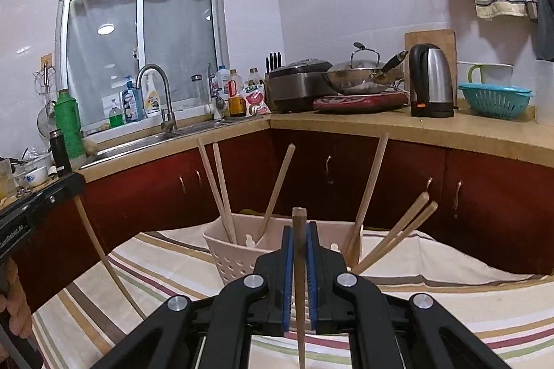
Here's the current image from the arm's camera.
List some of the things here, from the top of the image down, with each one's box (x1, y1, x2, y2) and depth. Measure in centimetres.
- wooden cutting board: [403, 29, 457, 105]; 80.1 cm
- electric kettle: [409, 43, 454, 118]; 61.5 cm
- rice cooker: [266, 58, 337, 112]; 104.8 cm
- pink plastic basket: [203, 214, 353, 285]; 26.9 cm

